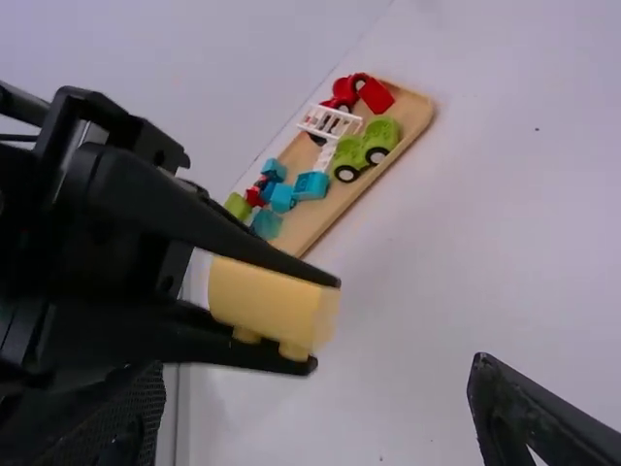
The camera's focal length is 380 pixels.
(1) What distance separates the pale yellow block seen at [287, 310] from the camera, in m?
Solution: Around 0.109 m.
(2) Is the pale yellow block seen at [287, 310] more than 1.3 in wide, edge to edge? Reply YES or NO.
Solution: NO.
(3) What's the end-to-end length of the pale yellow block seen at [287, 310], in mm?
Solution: I'd guess 40 mm.
